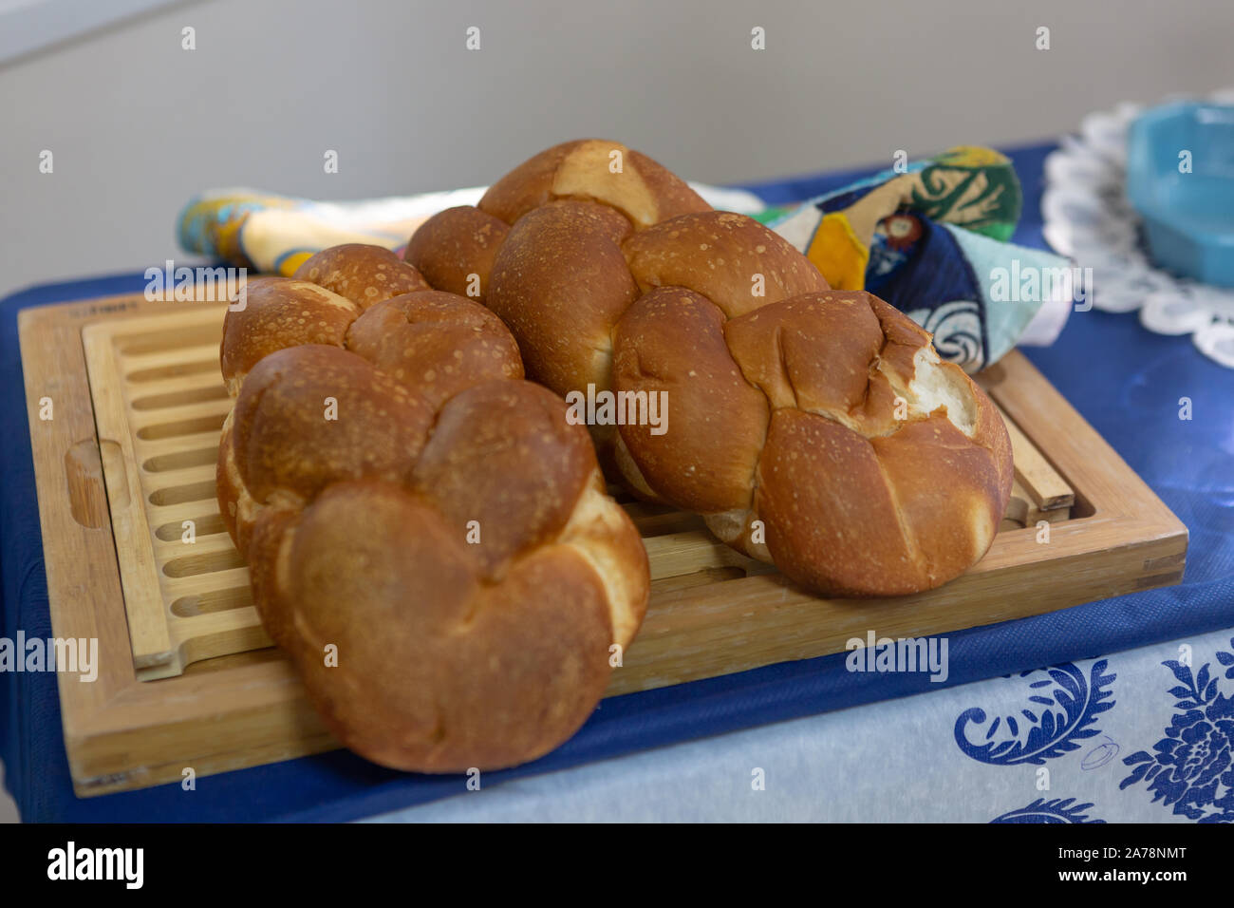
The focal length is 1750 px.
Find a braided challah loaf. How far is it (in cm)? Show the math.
Location: (732, 372)
Opposite edges: (485, 199), (988, 545)
Apparent size = √((988 - 485)² + (545 - 199)²) = 611 px
Real size ≈ 20.0 cm
Depth = focal length · real size / apparent size = 1750 · 20.0 / 611 = 57.3 cm
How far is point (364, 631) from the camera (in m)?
0.509
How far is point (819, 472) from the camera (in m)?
0.553
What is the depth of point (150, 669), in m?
0.559
